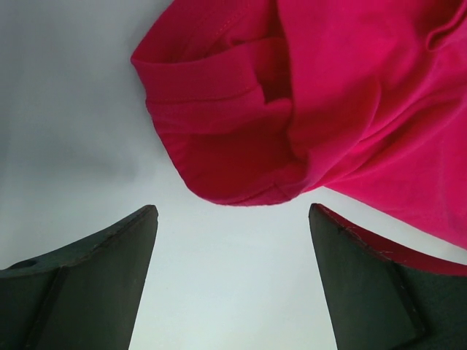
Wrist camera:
Project the fingertip-to-cloth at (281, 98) vector onto the approach axis: how long is it?
The cloth lies ahead of the gripper tips, along the gripper axis, by 1.7 inches.
how much to nudge the hand left or right for the cloth
The TCP must translate sideways to align with the cloth, by 1.0 inches right.
